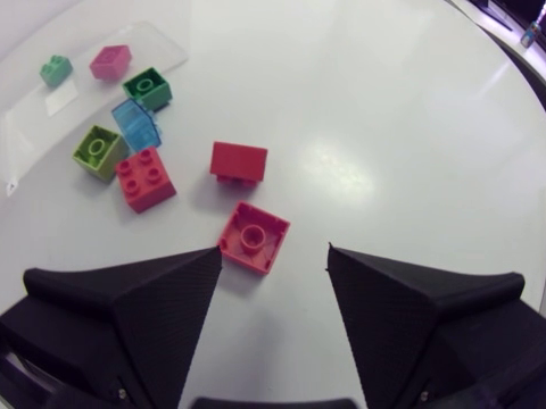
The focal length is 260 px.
1. Guess how far point [410, 136] is from the lens. Tell me briefly.
The camera is 20.8 centimeters from point [410, 136].
2. Need depth of point [184, 297] from the camera. Tell me briefly.
Roughly 7.4 centimeters.
3. Say the depth of point [243, 244]. Tell me briefly.
13.6 centimeters or so.
4. Say the depth of point [135, 119]. Tell me briefly.
Estimated at 15.2 centimeters.
